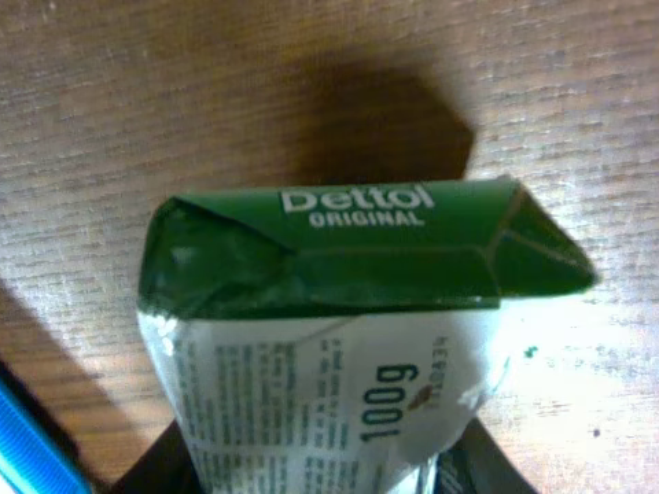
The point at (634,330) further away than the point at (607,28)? Yes
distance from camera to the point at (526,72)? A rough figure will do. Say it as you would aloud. Seventy-two millimetres
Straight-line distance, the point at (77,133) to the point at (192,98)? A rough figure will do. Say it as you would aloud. Twenty-two millimetres
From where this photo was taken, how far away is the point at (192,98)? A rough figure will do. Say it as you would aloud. Seventy-two millimetres
